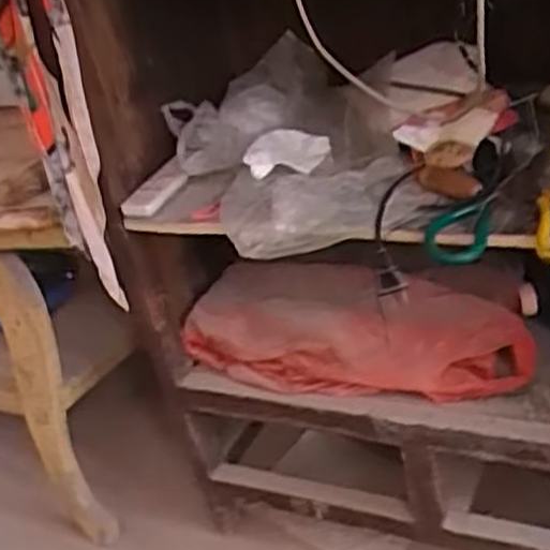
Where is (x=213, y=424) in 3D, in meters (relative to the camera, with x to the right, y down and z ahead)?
(-0.079, 0.195, 1.085)

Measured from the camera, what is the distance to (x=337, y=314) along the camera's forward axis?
882 mm

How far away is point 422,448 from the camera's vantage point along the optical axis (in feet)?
2.828

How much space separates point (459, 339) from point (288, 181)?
0.797 ft

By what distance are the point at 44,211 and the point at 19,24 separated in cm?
19.1

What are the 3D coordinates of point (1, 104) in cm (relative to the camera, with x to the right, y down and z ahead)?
(-45.4, -28.4, 139.0)

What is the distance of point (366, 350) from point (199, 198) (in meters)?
0.236

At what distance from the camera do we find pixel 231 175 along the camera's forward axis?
858 mm

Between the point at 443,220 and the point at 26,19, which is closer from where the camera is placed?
the point at 443,220

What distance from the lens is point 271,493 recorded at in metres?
1.013

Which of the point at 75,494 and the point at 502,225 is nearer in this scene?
the point at 502,225

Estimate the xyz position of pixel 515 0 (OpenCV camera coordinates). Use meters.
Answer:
(0.265, -0.303, 0.892)

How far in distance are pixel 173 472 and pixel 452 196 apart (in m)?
0.684

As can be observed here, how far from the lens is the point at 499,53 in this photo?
3.233ft

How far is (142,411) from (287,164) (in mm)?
717

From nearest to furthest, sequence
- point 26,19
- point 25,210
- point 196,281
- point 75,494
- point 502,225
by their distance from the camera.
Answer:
point 502,225 < point 26,19 < point 25,210 < point 196,281 < point 75,494

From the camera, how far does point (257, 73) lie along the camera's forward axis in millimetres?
1017

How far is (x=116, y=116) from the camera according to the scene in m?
0.859

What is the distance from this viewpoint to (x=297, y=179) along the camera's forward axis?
2.584ft

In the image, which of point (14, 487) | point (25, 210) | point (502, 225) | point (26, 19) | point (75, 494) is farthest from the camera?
point (14, 487)

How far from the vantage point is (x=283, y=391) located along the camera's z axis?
0.946 meters

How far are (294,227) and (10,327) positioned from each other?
1.516 ft

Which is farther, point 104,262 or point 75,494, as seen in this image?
point 75,494
